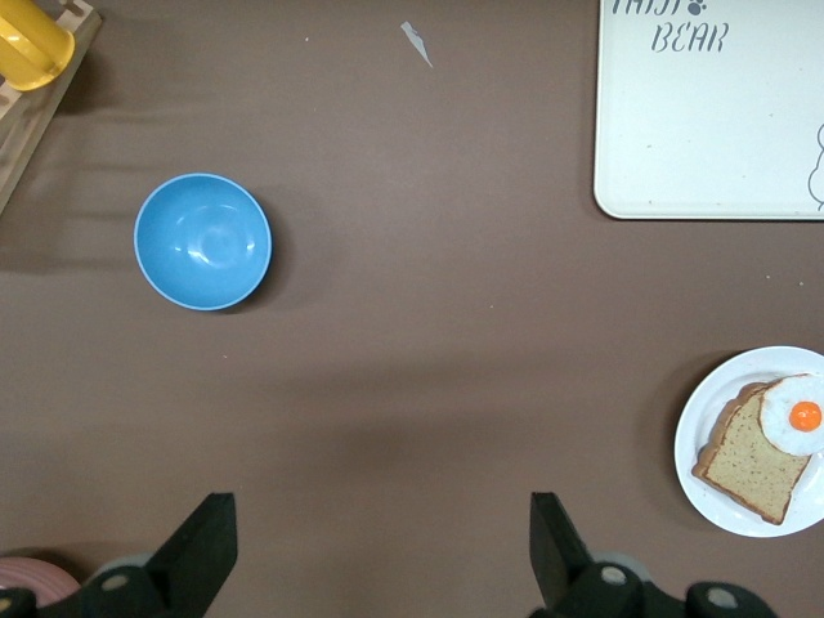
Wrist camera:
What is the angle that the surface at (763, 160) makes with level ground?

about 0°

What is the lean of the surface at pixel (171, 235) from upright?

about 46°

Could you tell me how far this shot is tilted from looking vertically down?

about 5°

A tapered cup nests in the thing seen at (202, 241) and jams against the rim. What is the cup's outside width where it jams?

about 11.7 centimetres

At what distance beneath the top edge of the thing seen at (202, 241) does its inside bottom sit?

about 4.2 centimetres

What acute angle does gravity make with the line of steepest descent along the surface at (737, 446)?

about 85°

